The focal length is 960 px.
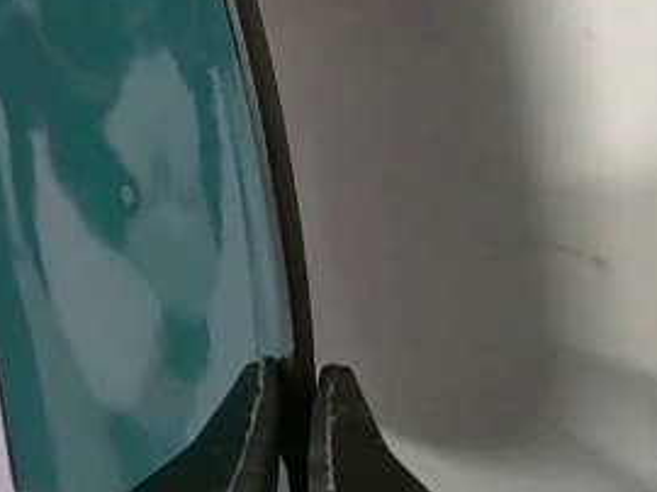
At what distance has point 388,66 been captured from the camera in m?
0.22

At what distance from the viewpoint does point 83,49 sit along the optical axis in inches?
8.09

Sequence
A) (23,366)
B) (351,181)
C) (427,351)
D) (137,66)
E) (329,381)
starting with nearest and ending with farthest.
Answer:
(329,381) < (137,66) < (427,351) < (351,181) < (23,366)

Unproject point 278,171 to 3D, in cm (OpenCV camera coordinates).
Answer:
(-0.7, -1.1, 14.1)

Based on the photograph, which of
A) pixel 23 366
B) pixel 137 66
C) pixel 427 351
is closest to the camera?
pixel 137 66

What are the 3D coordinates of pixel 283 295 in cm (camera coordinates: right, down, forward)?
(-0.6, 0.7, 13.9)

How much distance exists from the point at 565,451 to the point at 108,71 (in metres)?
0.12

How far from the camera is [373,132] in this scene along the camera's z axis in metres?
0.23

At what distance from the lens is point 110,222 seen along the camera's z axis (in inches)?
8.45

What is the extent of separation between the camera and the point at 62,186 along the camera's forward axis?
0.768 ft

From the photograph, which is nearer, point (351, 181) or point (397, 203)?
point (397, 203)

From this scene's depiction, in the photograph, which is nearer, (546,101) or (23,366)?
(546,101)

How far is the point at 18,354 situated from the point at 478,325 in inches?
5.95

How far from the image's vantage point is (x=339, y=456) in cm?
10.0

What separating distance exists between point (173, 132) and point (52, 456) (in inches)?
5.25

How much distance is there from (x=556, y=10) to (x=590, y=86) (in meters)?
0.01

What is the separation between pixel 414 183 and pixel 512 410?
0.06 meters

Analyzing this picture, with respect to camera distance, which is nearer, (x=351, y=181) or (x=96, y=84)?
(x=96, y=84)

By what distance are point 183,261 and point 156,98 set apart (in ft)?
0.10

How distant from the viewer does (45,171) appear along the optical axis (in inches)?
9.48

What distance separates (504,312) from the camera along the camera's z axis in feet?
0.60

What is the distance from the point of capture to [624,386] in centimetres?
15.0

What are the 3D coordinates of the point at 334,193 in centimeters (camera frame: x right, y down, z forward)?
(0.2, -1.4, 26.5)
